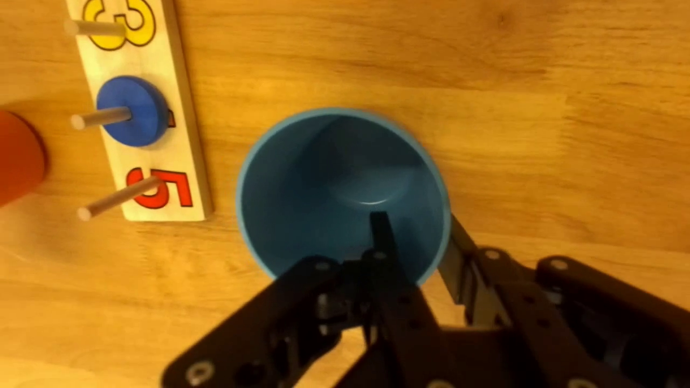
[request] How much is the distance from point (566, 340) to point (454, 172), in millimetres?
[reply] 142
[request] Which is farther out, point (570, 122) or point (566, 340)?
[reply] point (570, 122)
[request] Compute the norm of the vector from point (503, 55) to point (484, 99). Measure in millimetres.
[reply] 22
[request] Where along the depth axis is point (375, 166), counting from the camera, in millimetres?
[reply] 216
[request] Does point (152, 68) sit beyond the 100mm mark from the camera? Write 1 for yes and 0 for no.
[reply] 1
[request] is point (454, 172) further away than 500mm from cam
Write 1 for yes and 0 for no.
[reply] 0
